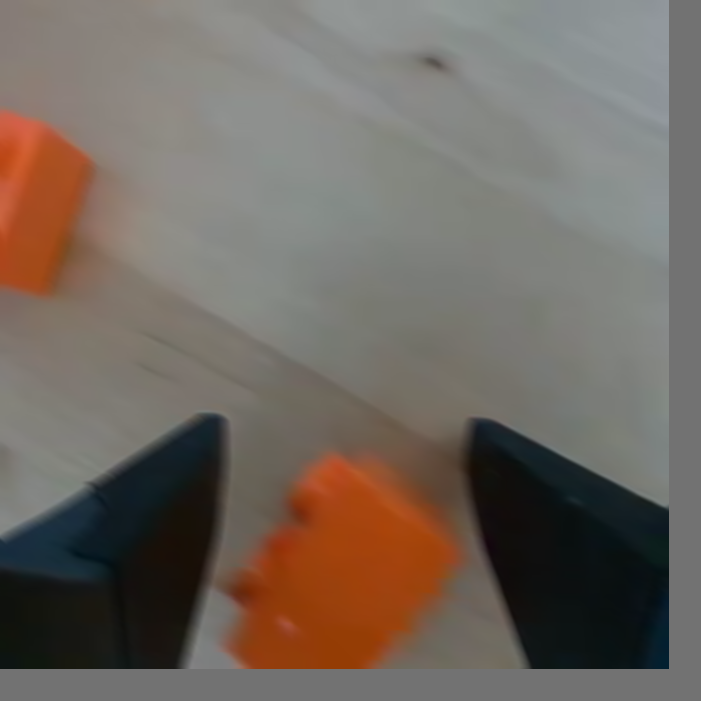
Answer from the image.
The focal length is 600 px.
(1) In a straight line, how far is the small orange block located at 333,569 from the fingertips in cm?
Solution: 2.1 centimetres.
